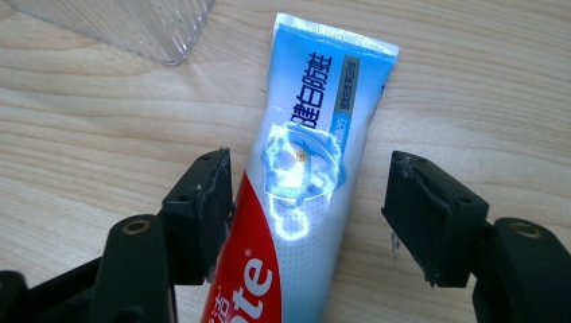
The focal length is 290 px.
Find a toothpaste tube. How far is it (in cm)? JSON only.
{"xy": [331, 63], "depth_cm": 13.1}
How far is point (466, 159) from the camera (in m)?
0.134
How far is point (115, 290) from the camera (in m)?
0.049
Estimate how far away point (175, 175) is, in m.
0.133
